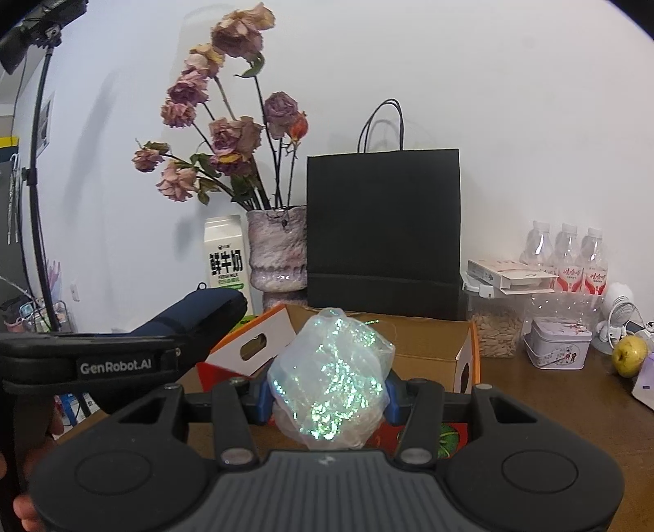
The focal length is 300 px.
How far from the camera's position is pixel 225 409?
0.076 m

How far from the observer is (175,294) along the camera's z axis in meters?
0.811

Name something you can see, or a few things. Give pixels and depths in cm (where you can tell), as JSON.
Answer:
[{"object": "yellow-green fruit", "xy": [630, 356]}, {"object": "clear jar", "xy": [496, 323]}, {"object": "tin", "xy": [558, 343], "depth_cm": 36.7}, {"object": "crinkled iridescent plastic bag", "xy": [333, 373], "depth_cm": 10.4}, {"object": "blue pouch", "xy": [196, 315], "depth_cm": 18.9}]

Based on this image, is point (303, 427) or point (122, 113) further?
point (122, 113)

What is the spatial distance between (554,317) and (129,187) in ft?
3.772

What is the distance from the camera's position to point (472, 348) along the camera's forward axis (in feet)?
1.161

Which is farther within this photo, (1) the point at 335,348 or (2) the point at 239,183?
(2) the point at 239,183

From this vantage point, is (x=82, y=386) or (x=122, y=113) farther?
(x=122, y=113)

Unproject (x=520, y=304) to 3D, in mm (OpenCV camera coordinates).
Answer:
(300, 15, 406)

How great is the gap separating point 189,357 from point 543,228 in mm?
541

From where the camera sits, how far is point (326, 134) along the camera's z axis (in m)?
0.537

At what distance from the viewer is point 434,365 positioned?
17.17 inches

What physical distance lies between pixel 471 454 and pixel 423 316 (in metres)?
0.420

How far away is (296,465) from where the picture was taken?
0.175 ft

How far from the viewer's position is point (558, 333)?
36.9 centimetres

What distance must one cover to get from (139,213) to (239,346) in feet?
2.188

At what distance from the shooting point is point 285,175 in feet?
1.941

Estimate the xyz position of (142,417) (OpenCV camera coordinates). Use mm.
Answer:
(-54, 35, 70)
